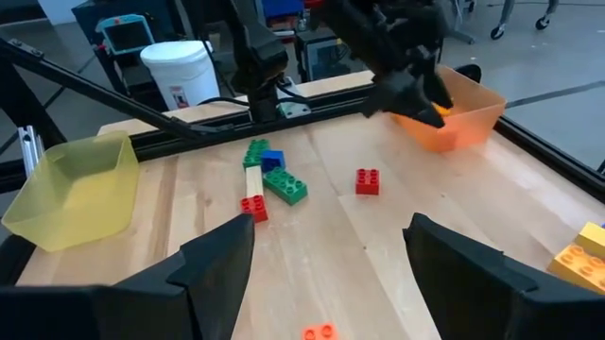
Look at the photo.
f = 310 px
Question: Is the orange tray seen at (479, 113) positioned nearer to the camera than the yellow block seen at (577, 265), or farther away from it? Answer with closer or farther.
Answer: Farther.

Question: On screen, must the yellow block seen at (577, 265) move down or up to reach the orange tray seen at (479, 113)?
Answer: Up.

Question: Horizontally in the frame, is the hand to the right or left of the orange tray seen at (479, 113)?
Answer: Left.

Question: Looking at this photo, which direction (right or left) should the gripper shift to avoid the yellow block seen at (577, 265)?
Answer: Left.

